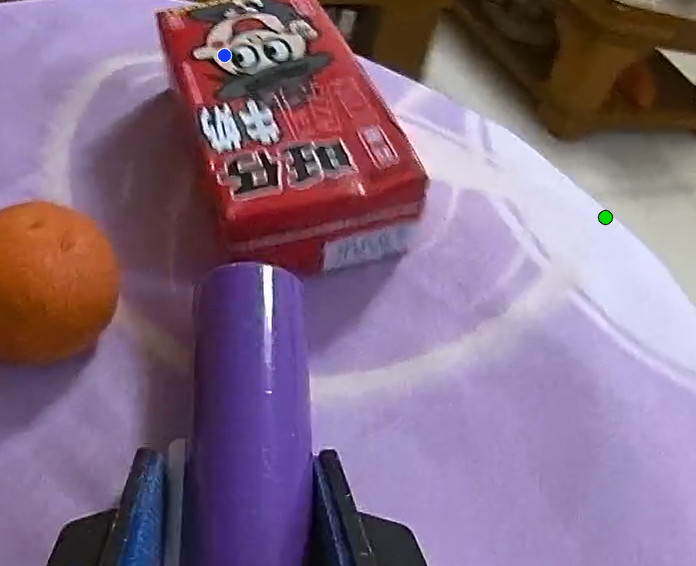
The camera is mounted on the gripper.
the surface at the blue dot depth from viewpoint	172 millimeters
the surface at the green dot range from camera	202 millimeters
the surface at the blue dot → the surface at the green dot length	135 millimeters
